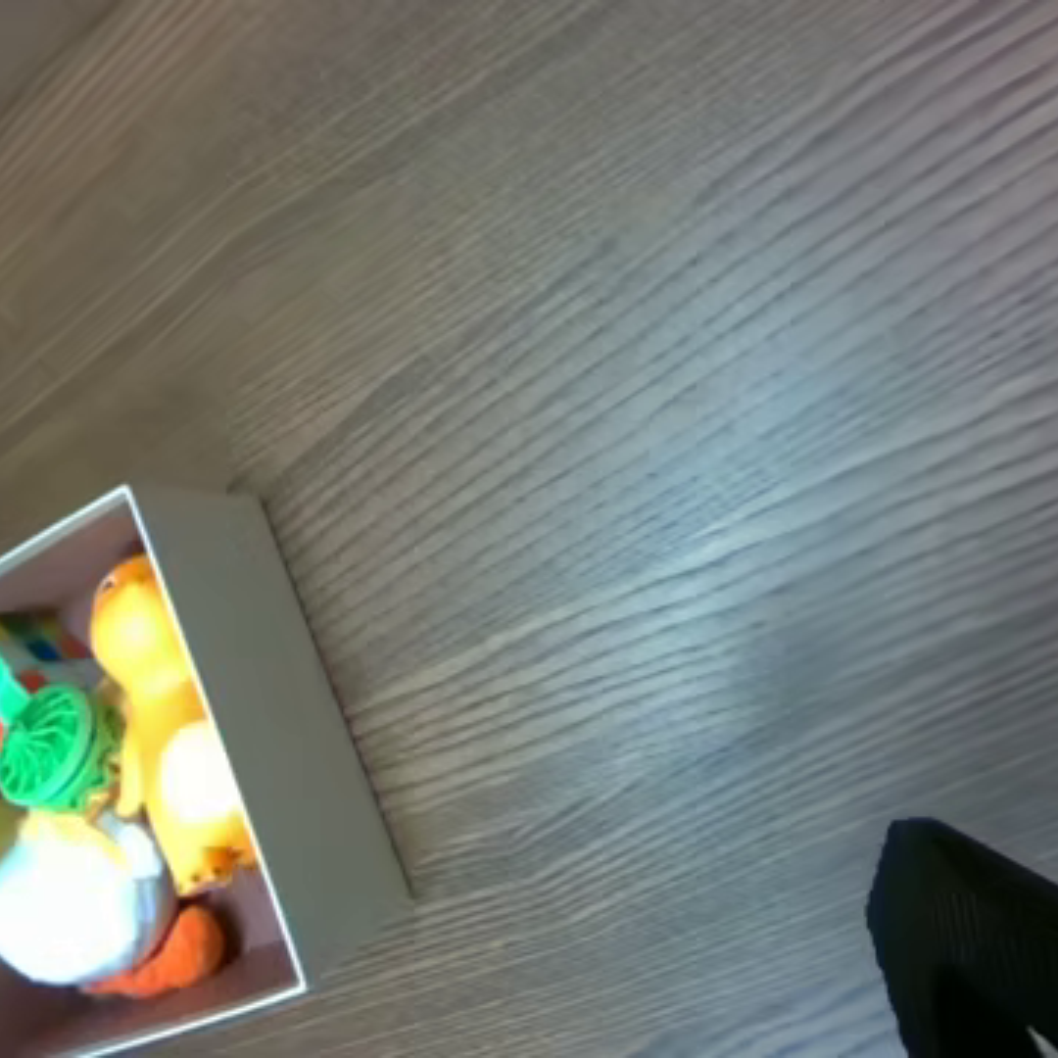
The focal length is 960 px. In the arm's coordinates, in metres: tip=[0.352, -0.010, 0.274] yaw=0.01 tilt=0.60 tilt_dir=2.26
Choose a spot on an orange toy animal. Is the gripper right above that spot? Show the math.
Orange toy animal: pixel (174, 768)
Where the gripper would land: (708, 639)
Offset right in the picture ≈ -0.191 m
Offset up in the picture ≈ -0.052 m
Picture right, in the arm's axes = (cos(yaw), sin(yaw)) = (cos(0.01), sin(0.01)) = (1.000, 0.010)
Picture up, in the arm's axes = (-sin(yaw), cos(yaw)) = (-0.010, 1.000)
Move = offset right · picture right + offset up · picture up = -0.191 · (1.000, 0.010) + (-0.052) · (-0.010, 1.000) = (-0.190, -0.054) m
Target = tip + move = (0.352, -0.010) + (-0.190, -0.054) = (0.162, -0.064) m
Length of the move = √((-0.190)² + (-0.054)²) = 0.198 m
Lined up (within 0.02 m)? 0.198 ≥ 0.02, so no
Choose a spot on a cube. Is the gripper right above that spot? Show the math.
Cube: pixel (13, 650)
Where the gripper would land: (708, 639)
Offset right in the picture ≈ -0.301 m
Offset up in the picture ≈ -0.014 m
Picture right, in the arm's axes = (cos(yaw), sin(yaw)) = (cos(0.01), sin(0.01)) = (1.000, 0.010)
Picture up, in the arm's axes = (-sin(yaw), cos(yaw)) = (-0.010, 1.000)
Move = offset right · picture right + offset up · picture up = -0.301 · (1.000, 0.010) + (-0.014) · (-0.010, 1.000) = (-0.301, -0.017) m
Target = tip + move = (0.352, -0.010) + (-0.301, -0.017) = (0.051, -0.027) m
Length of the move = √((-0.301)² + (-0.017)²) = 0.301 m
Lined up (within 0.02 m)? 0.301 ≥ 0.02, so no
